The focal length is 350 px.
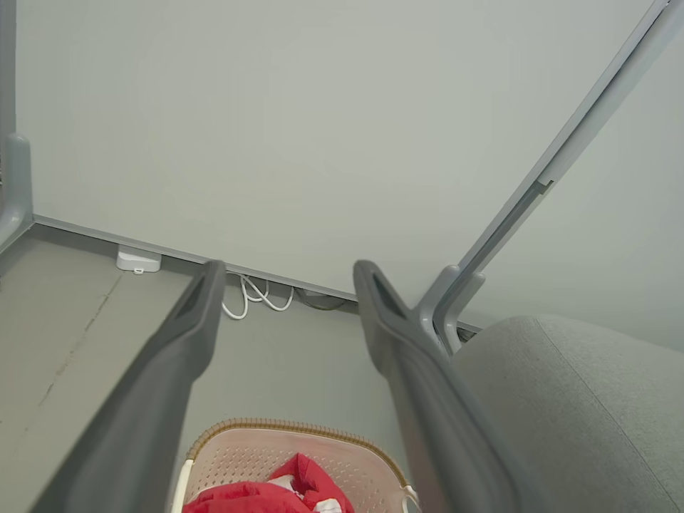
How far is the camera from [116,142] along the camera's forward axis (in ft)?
1.879

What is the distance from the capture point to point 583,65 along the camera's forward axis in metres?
0.640

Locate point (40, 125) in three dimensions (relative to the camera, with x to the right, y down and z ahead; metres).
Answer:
(-0.522, -0.230, 0.532)

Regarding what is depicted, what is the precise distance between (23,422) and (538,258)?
3.465ft

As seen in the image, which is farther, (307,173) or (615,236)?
(615,236)

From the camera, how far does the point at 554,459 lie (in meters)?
0.467

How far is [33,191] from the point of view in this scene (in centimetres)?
59.6

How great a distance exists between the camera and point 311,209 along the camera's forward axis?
28.32 inches

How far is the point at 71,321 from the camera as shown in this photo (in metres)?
0.570

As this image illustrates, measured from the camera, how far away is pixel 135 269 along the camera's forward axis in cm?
72.5

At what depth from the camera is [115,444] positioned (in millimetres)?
51

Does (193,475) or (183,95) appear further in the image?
(183,95)

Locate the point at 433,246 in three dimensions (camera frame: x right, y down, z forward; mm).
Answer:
(209, -24, 830)

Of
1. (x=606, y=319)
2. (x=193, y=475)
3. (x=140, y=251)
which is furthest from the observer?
(x=606, y=319)

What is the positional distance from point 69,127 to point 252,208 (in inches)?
13.93

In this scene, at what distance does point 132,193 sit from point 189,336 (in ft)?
2.254

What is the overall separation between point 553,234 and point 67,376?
101.8 cm

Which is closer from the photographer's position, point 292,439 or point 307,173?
point 292,439

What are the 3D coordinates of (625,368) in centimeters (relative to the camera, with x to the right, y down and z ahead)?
(40.5, 16.0, 53.3)

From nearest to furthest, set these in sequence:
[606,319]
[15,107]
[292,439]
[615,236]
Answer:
1. [292,439]
2. [15,107]
3. [615,236]
4. [606,319]

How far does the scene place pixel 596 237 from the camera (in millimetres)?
878

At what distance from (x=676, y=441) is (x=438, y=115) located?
0.565 metres

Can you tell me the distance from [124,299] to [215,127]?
0.391m
